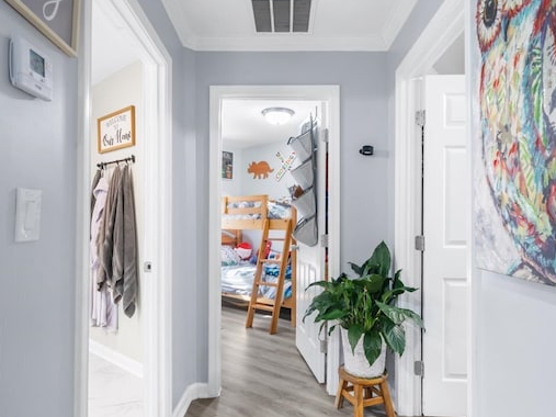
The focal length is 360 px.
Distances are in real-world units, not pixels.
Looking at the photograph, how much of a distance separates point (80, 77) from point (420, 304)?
202 cm

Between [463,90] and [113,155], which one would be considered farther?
[113,155]

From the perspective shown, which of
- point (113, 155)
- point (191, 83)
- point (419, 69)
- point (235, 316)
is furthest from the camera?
point (235, 316)

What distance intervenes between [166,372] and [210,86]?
5.86 ft

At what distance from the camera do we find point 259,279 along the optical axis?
4385 millimetres

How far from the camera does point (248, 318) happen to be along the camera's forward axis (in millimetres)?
4053

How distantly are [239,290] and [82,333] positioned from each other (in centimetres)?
369

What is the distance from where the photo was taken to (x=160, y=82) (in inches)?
79.8

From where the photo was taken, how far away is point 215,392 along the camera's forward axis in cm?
244

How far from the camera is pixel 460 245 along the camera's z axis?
6.79 ft

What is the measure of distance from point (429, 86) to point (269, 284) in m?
2.85

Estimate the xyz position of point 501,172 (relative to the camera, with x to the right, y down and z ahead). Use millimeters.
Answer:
(670, -107, 1053)

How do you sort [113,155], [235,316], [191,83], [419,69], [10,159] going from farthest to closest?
[235,316]
[113,155]
[191,83]
[419,69]
[10,159]

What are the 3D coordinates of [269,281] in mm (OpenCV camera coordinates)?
(-101, 898, 4477)

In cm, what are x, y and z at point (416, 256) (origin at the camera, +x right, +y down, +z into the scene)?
(83, 29, 213)

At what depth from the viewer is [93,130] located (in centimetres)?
321

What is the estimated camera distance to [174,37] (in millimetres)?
2215

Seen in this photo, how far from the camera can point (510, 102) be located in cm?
100

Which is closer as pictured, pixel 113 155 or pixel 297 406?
pixel 297 406

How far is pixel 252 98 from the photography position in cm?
250

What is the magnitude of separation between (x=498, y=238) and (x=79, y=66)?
137 centimetres

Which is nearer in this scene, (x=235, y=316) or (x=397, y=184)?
(x=397, y=184)

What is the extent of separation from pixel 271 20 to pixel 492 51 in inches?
58.5
